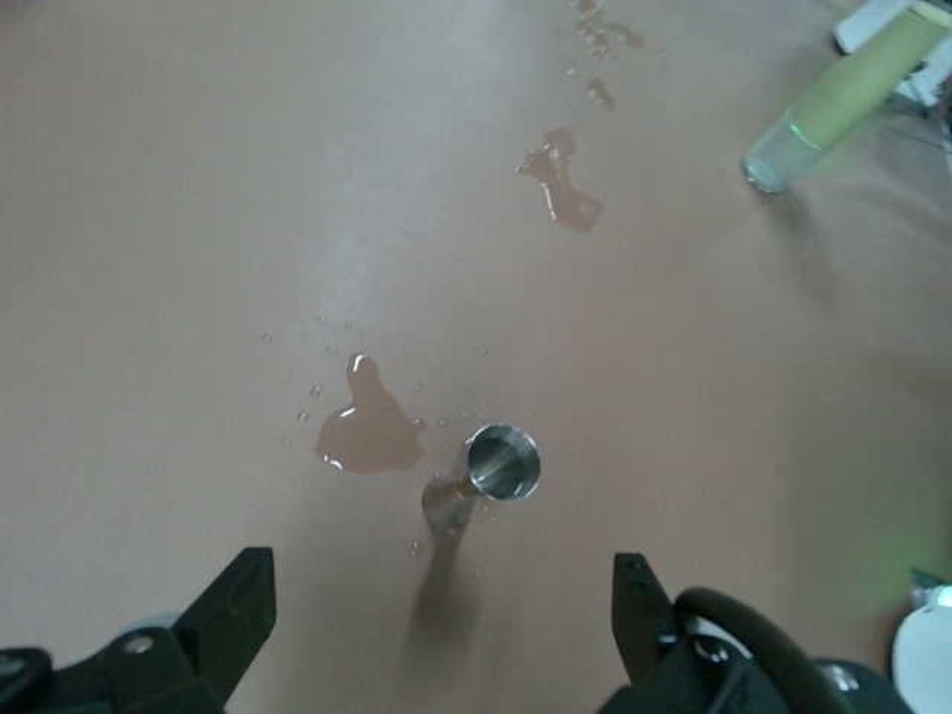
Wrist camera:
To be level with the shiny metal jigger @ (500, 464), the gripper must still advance 0.199 m.
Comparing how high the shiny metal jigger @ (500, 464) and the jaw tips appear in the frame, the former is higher.
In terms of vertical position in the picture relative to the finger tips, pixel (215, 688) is further down.
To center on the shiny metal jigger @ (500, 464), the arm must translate right.
